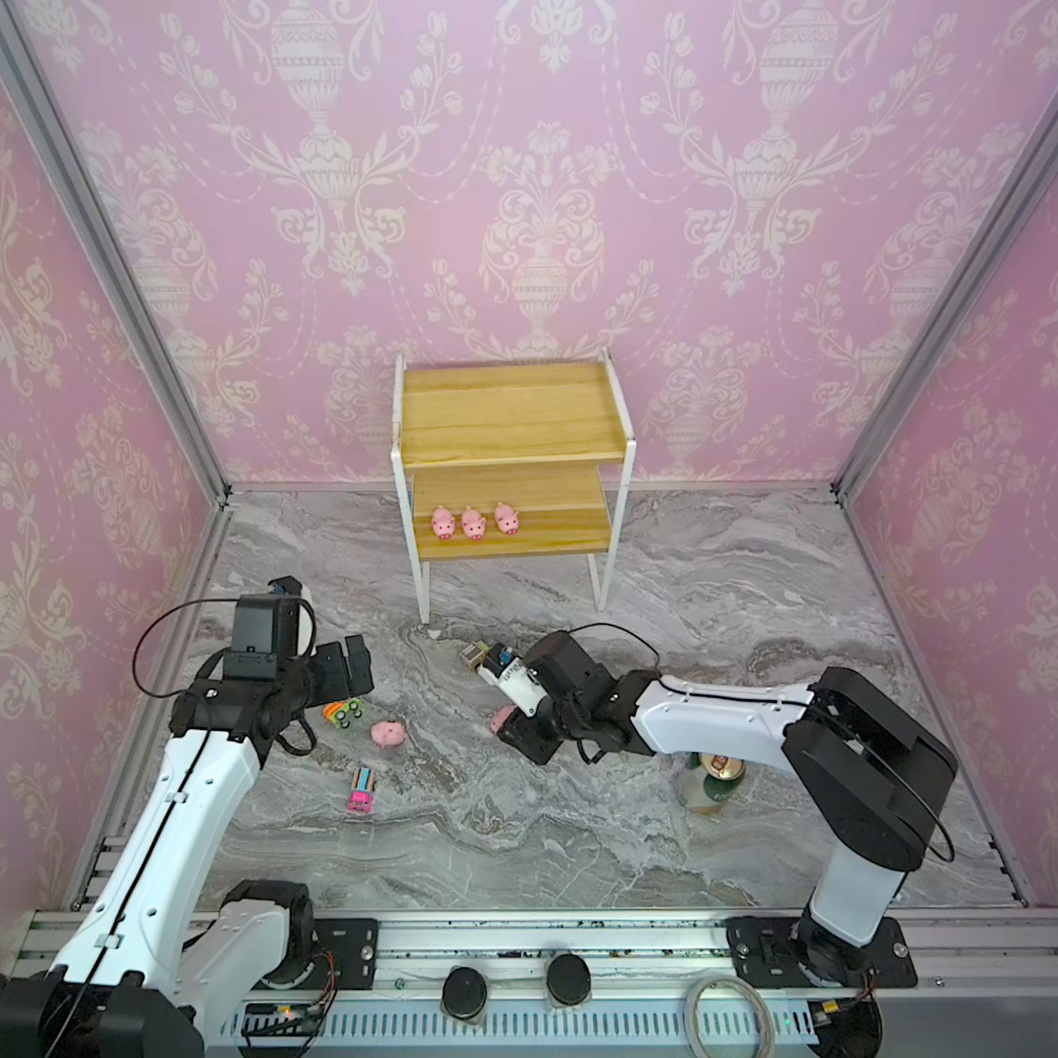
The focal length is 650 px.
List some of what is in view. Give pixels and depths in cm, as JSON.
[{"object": "wooden two-tier shelf white frame", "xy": [490, 460], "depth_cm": 80.3}, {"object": "aluminium base rail", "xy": [467, 949], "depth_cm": 76.9}, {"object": "pink blue toy truck", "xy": [362, 782], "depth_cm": 85.3}]
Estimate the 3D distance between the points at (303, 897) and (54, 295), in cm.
78.1
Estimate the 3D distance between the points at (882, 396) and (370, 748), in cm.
101.2
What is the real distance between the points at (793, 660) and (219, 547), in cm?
98.6
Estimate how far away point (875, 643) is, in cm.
102.9
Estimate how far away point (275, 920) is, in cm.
63.1
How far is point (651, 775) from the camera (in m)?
0.891
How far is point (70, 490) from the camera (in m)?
0.855
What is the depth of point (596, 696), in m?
0.721
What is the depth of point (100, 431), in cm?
92.5
